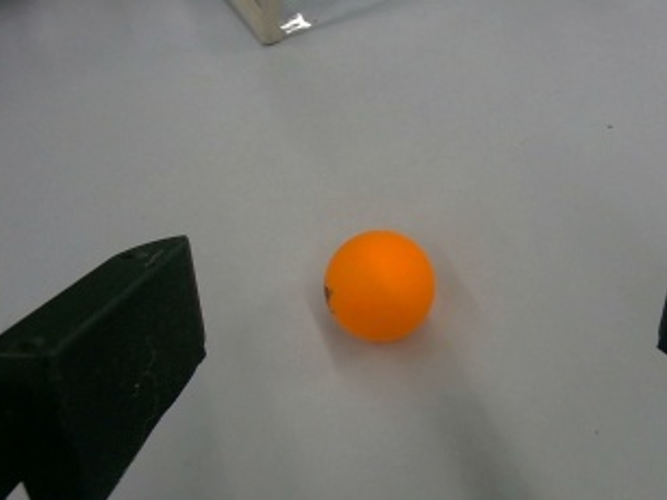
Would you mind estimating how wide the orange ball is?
approx. 3.8 cm
